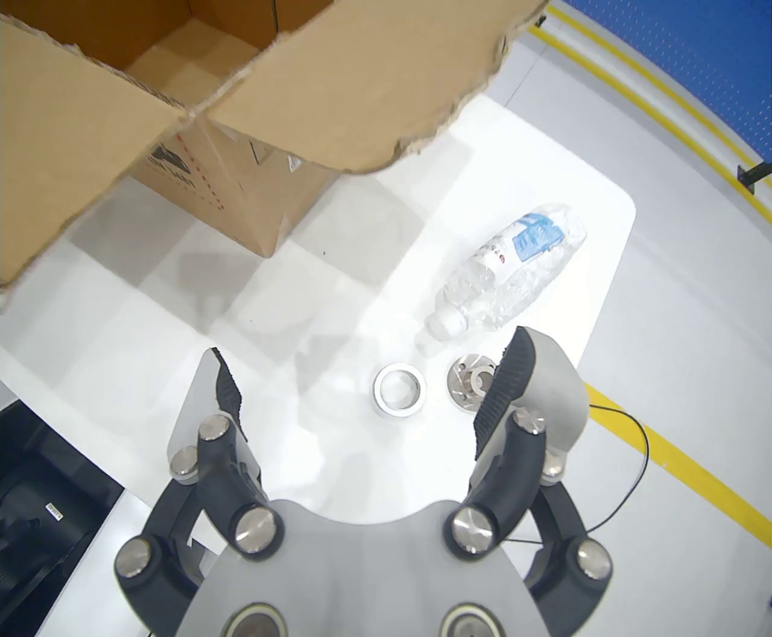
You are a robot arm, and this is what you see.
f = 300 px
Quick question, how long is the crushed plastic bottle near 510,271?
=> 18.8 cm
